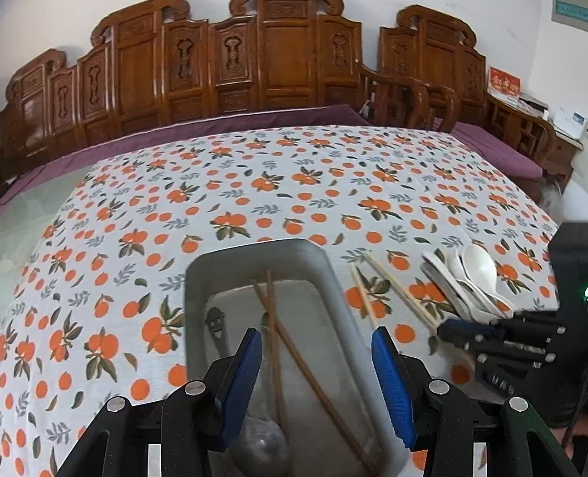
### What is the depth value of pixel (519, 370)?
11.9 cm

### From the viewpoint of this shot, is pixel (231, 159) under 30 cm away? True or false?
False

### Give me the direct distance from pixel (249, 352) to pixel (388, 314).
18.8 cm

### Depth ordering question: pixel (387, 51) in front of pixel (388, 314) relative to the camera? True or false?
False

### what's the gap in depth from pixel (220, 418) to pixel (249, 352)
3.6 cm

